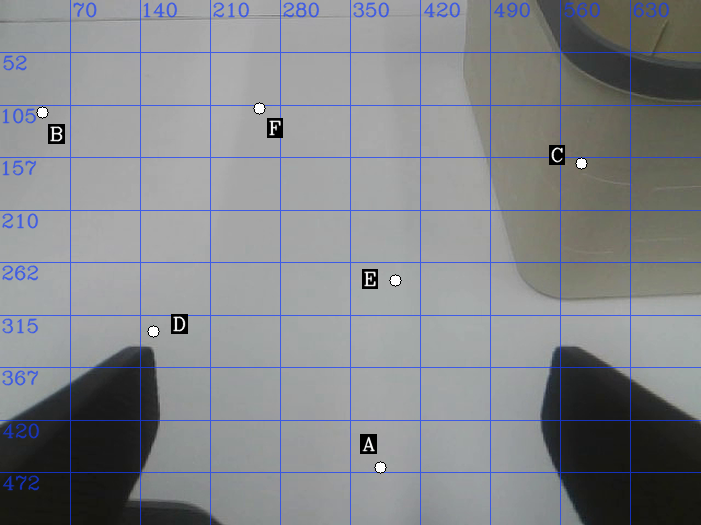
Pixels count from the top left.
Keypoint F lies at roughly 0.536m from the camera.
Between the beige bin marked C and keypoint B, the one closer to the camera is the beige bin marked C.
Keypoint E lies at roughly 0.430m from the camera.
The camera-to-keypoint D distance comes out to 0.410m.
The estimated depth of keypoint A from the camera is 0.350m.
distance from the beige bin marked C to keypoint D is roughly 0.263m
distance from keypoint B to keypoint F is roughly 0.171m
